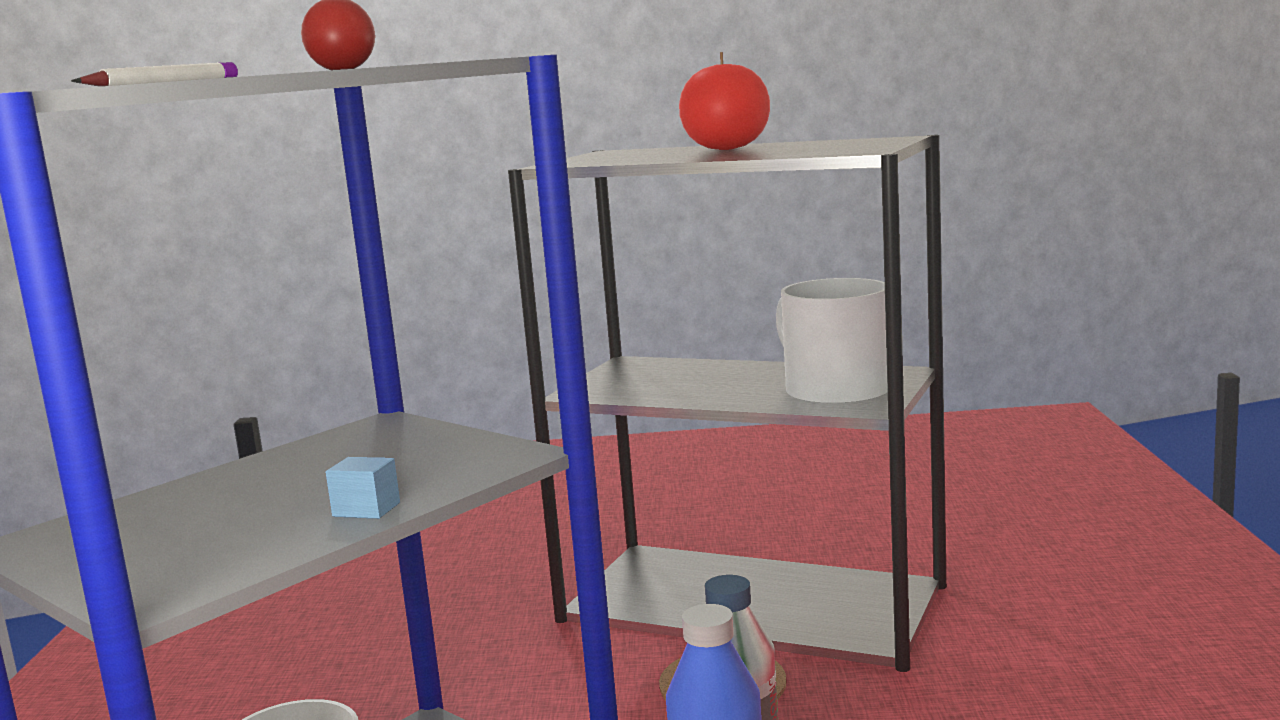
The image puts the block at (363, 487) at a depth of 668 mm.
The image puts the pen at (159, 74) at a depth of 634 mm.
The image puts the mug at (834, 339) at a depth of 959 mm.
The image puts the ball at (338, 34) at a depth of 687 mm.
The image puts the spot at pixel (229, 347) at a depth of 3340 mm.
